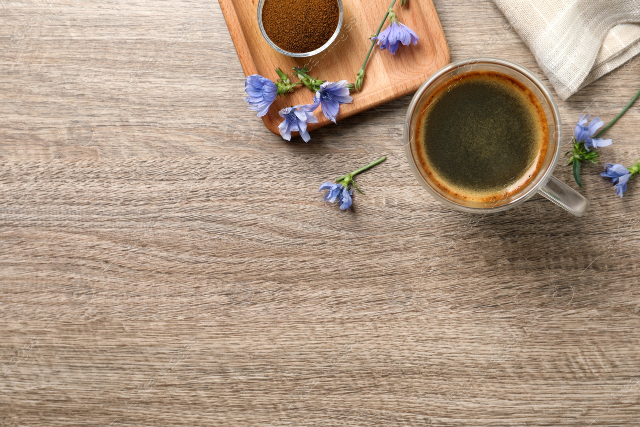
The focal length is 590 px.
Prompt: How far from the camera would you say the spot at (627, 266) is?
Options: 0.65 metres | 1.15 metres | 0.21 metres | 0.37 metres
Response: 0.37 metres

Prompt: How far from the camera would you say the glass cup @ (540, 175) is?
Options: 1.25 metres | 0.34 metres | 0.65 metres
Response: 0.34 metres

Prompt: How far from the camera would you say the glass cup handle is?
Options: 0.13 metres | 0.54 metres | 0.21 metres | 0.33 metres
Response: 0.33 metres

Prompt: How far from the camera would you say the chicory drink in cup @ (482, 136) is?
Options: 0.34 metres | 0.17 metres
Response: 0.34 metres

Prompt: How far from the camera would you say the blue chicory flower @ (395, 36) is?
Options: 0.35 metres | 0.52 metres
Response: 0.35 metres

